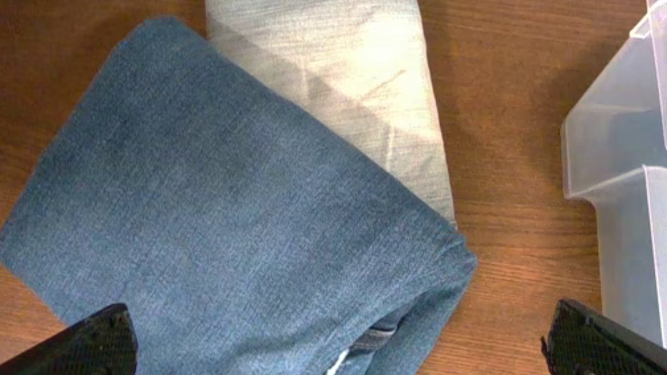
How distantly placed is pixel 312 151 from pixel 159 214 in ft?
0.29

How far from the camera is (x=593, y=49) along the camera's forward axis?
0.32 metres

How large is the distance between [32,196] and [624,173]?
0.32 meters

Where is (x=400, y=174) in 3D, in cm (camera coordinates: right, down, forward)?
(4.2, -0.8, 26.8)

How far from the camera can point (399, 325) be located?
0.24 metres

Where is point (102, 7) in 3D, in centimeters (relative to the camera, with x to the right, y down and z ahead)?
(-19.4, -15.1, 35.8)

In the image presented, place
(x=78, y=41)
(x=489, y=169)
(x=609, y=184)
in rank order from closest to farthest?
(x=609, y=184), (x=489, y=169), (x=78, y=41)

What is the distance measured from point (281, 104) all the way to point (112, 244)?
0.12 metres

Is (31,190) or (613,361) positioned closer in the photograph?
(613,361)

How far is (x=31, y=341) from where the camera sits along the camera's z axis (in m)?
0.29

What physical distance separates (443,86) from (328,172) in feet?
0.49

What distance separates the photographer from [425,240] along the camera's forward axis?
0.658 feet

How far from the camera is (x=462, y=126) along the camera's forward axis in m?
0.31

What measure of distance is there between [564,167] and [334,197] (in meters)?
0.18

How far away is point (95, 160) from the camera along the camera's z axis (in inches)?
9.40

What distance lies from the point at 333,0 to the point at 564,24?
0.19m

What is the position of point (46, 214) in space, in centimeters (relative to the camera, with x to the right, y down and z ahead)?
(-15.9, 1.5, 24.1)

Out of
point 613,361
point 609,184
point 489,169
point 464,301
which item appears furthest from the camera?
point 489,169

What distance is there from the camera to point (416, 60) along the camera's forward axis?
0.932 feet

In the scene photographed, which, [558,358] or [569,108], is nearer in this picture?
[558,358]

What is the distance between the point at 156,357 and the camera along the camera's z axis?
0.792 feet

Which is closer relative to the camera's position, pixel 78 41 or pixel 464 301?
pixel 464 301

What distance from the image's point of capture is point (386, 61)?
0.921ft
